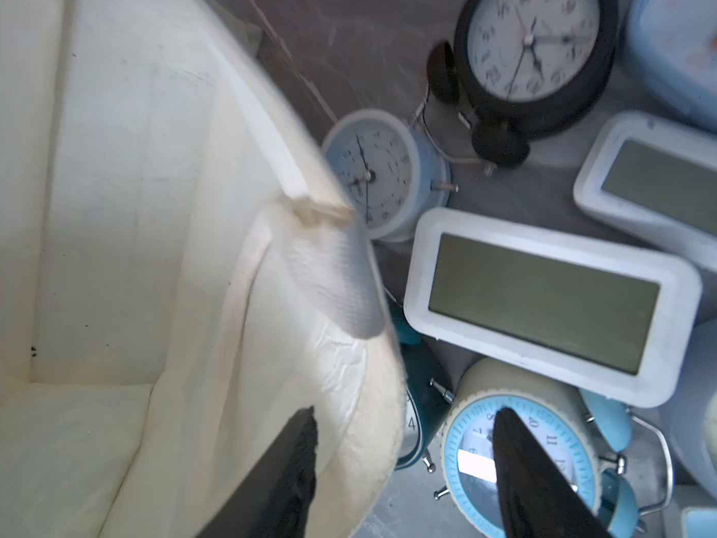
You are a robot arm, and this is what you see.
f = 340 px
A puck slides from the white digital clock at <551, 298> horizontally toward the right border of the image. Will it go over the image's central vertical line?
no
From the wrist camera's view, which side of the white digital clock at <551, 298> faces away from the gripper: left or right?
right
